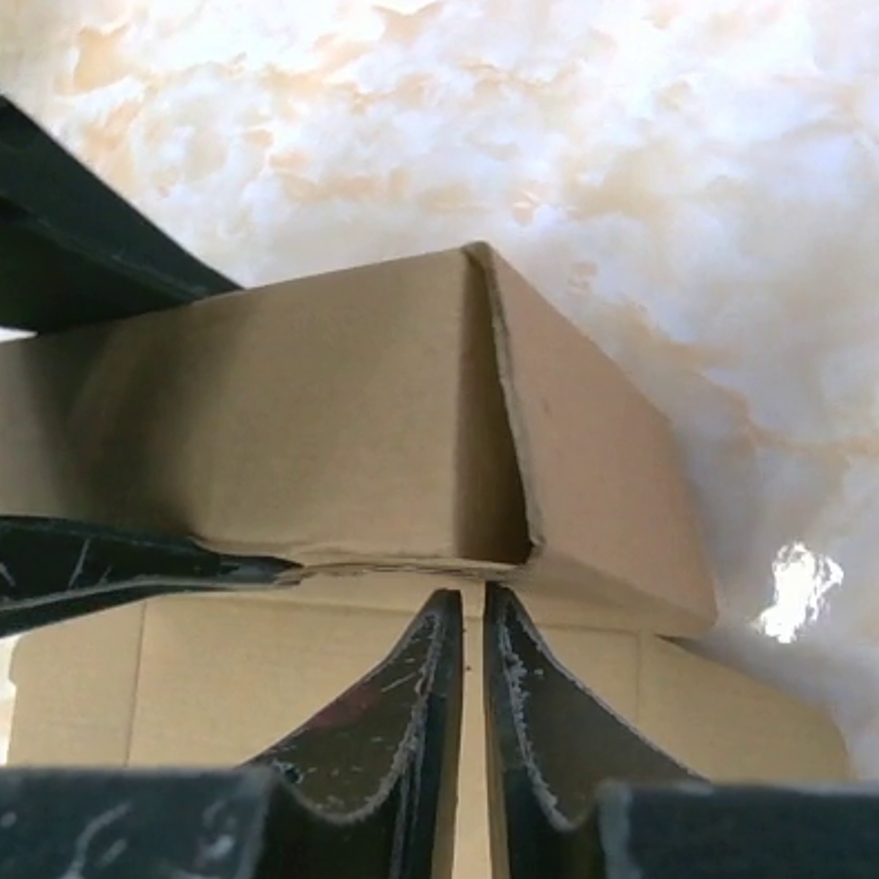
Question: I want to know how far the thin cardboard at <399, 415> is from the camera.
[1] 9.5 cm
[2] 13.6 cm
Answer: [2] 13.6 cm

Question: Relative to my gripper, is the thin cardboard at <399, 415> on the left or the right?
[1] left
[2] right
Answer: [1] left

